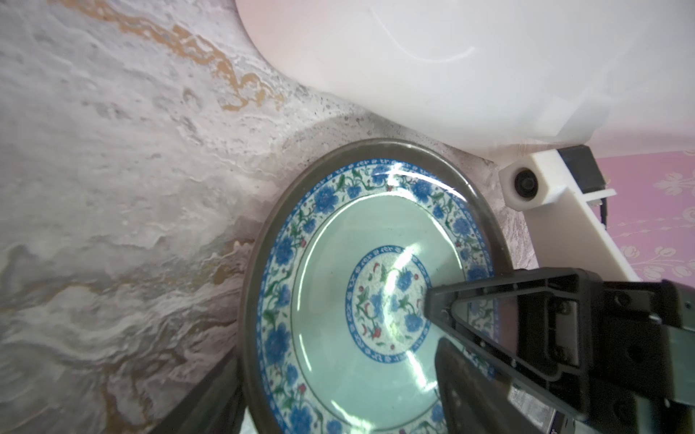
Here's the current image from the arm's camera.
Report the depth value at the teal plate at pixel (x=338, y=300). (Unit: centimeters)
The teal plate at pixel (x=338, y=300) lies at roughly 11.6 centimeters from the camera.

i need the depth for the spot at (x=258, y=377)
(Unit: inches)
Seen from the camera, the spot at (x=258, y=377) lies at a depth of 3.5 inches.

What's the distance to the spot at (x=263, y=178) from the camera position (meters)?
The spot at (x=263, y=178) is at a depth of 0.105 meters.

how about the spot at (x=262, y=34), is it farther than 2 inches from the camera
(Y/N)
Y.

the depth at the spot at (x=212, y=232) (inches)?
Seen from the camera, the spot at (x=212, y=232) lies at a depth of 3.7 inches.

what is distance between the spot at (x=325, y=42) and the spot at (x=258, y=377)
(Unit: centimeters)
From the spot at (x=325, y=42) to the spot at (x=258, y=377) it is 11.4 centimeters.

